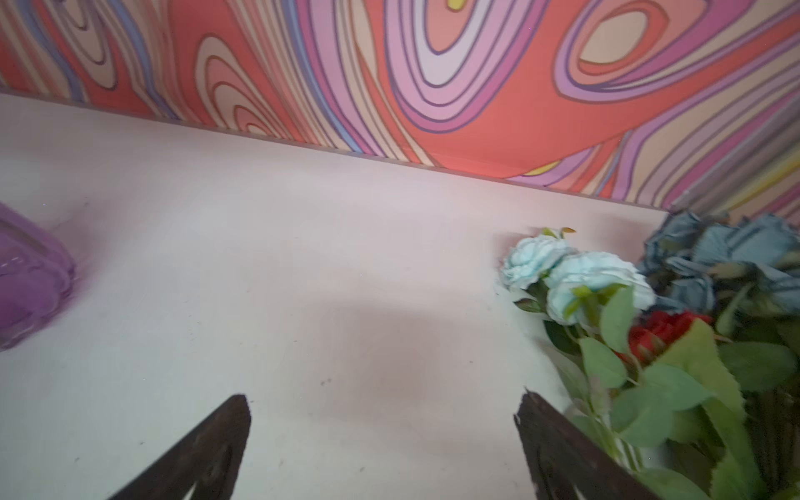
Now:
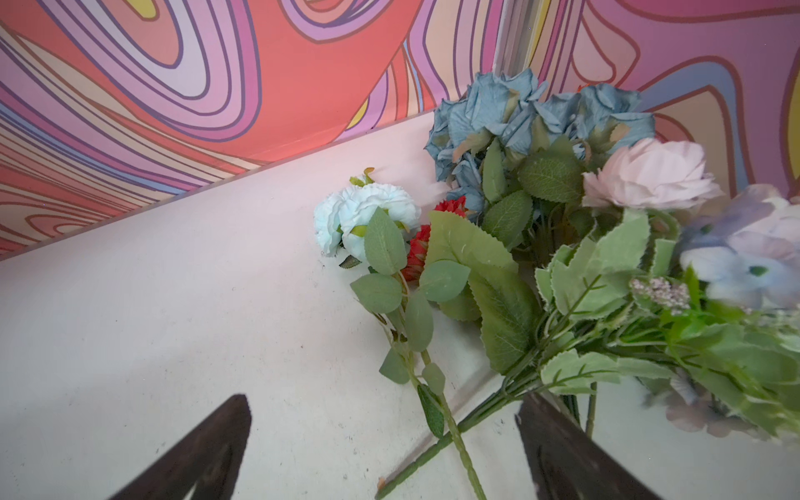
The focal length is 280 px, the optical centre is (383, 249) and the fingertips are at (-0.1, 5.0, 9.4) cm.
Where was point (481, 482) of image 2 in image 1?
out of view
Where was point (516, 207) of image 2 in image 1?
[770, 360]
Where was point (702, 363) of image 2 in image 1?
out of view
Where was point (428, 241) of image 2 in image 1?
[671, 342]
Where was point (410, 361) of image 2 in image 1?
[612, 447]
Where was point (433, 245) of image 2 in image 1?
[675, 349]
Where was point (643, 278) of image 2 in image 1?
out of view
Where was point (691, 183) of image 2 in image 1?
out of view
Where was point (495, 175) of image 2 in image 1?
[732, 311]
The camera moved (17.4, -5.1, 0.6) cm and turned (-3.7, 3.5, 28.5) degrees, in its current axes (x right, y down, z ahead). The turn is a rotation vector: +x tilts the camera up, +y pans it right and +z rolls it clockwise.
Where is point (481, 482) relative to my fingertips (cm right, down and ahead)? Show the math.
In image 1: out of view, so can't triangulate
Depth by eye ~ 19.2 cm
Right of the camera ~ 6.8 cm
Down from the camera ~ 15.0 cm
Offset = (right, down, depth) - fingertips = (6.8, 15.0, 19.2) - (-0.1, 5.0, 9.4) = (6.9, 10.0, 9.8) cm
Between the fingers? no
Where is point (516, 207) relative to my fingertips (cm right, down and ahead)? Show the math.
In image 1: (770, 360)
Lens distortion: small
Corrected for the turn = (770, 360) rotated by (3.7, -3.5, -28.5) degrees = (725, 156)
Shift in x = 725 - 516 = 209 px
Pixels from centre = 725 - 383 = 342 px
Depth = (focal length * move right - pixels from centre * move ahead) / shift = (280 * 17.4 - 342 * 0.6) / 209 = (4872 - 205.2) / 209 = 4666.8 / 209 = 22.3 cm
Right of the camera ~ 10.6 cm
Down from the camera ~ -3.1 cm
Offset = (right, down, depth) - fingertips = (10.6, -3.1, 22.3) - (-0.1, 5.0, 9.4) = (10.7, -8.1, 12.9) cm
Between the fingers? no
